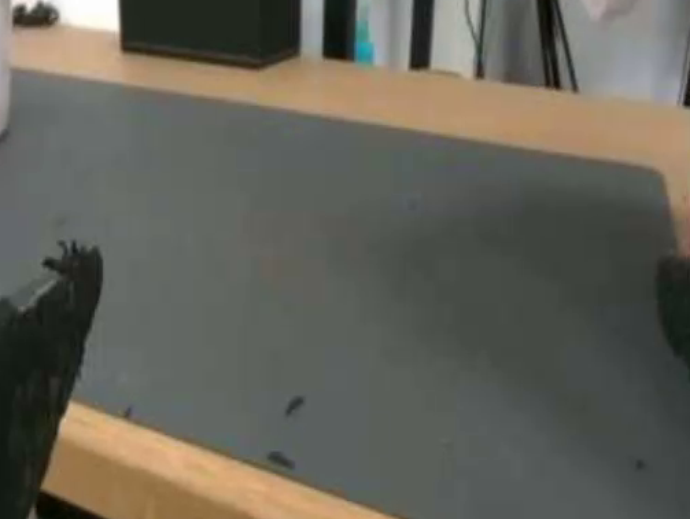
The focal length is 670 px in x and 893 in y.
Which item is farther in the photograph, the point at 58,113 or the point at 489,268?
the point at 58,113

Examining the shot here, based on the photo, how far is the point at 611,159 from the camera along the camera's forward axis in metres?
0.57

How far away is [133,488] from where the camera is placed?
25.1cm

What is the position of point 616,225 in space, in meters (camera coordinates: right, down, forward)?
(0.177, -0.016, 0.441)

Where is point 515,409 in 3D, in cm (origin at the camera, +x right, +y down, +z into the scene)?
(6.9, 4.6, 27.5)

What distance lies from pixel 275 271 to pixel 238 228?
5.3cm

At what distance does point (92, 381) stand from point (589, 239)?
30.0 cm

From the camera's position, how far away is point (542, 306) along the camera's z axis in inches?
13.74

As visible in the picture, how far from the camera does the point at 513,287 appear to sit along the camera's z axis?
0.37 m

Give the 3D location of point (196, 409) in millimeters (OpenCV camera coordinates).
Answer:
(-61, 46, 270)

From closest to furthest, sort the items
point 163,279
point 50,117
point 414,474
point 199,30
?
point 414,474
point 163,279
point 50,117
point 199,30

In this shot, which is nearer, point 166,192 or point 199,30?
point 166,192

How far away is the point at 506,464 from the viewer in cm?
24.7

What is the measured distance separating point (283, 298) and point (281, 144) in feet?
0.74

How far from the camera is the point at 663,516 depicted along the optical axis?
0.746ft

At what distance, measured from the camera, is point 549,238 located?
1.380 feet

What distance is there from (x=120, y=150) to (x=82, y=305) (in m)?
0.43

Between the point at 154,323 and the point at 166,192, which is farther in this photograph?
the point at 166,192

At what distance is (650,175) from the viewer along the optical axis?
1.773ft

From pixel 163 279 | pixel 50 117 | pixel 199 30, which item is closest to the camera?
pixel 163 279

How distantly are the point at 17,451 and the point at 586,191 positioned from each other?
1.519 feet

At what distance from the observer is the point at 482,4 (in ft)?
6.66

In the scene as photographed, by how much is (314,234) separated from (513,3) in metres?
2.78
